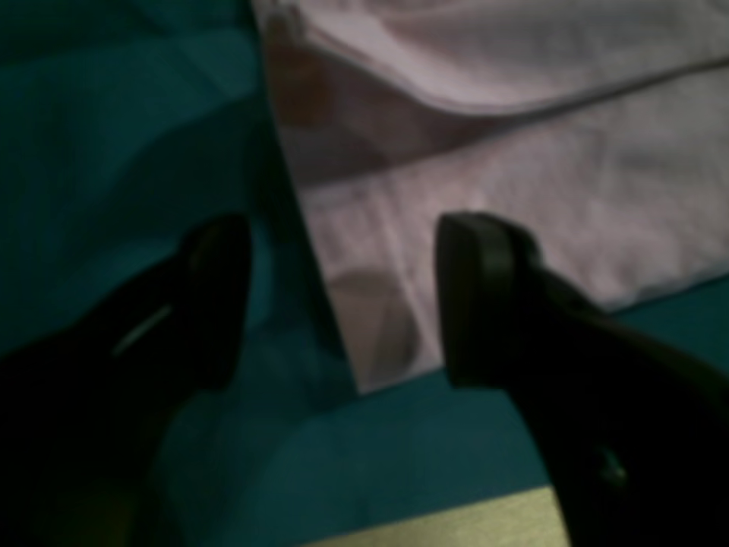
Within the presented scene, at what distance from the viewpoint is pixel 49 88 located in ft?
0.41

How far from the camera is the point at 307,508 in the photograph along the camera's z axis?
0.482ft

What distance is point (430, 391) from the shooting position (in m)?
0.15

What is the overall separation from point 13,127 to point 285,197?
86 mm

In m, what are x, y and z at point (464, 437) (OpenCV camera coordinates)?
(0.036, 0.059, 0.149)

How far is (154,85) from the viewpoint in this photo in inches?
5.06

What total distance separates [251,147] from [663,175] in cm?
13.9

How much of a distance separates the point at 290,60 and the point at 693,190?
0.463 feet

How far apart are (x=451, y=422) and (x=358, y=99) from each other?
0.376ft

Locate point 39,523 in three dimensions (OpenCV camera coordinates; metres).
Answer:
(-0.044, 0.034, 0.054)

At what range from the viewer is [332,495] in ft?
0.48

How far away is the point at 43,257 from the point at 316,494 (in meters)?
0.12

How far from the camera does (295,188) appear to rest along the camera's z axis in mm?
132

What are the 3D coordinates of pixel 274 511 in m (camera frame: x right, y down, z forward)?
(-0.032, 0.085, 0.146)

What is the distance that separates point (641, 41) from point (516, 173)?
59 millimetres

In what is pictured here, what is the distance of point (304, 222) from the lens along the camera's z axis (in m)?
0.13

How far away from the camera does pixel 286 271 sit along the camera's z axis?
0.14 m

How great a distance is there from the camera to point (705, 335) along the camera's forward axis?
0.503 ft
